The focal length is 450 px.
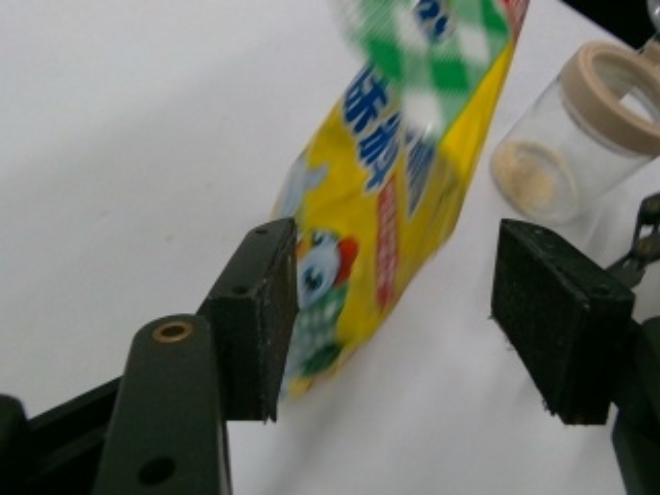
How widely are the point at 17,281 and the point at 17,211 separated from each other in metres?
0.037

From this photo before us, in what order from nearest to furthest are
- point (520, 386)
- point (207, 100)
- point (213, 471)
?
point (213, 471)
point (520, 386)
point (207, 100)

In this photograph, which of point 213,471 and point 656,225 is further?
point 656,225

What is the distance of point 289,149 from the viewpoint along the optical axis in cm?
28.4

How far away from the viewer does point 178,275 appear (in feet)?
0.741

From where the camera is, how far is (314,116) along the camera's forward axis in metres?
0.303

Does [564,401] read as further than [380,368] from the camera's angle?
No

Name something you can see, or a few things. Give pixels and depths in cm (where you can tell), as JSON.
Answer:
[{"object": "jar", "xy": [584, 135], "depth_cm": 25.0}, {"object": "pouch", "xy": [380, 196]}]

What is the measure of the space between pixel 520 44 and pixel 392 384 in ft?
1.194

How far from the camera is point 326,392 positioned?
217 mm

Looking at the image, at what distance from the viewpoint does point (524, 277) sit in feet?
0.295

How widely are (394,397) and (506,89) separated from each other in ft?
0.949

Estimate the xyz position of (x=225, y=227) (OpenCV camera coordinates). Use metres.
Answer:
(-0.056, -0.011, 0.246)

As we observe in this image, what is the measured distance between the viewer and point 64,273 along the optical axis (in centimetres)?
21.2

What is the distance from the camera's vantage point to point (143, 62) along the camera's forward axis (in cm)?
28.7

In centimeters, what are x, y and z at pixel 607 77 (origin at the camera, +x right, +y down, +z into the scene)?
(17.7, -10.8, 27.4)

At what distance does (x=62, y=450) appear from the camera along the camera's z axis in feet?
0.211

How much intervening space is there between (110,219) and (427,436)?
0.192 meters
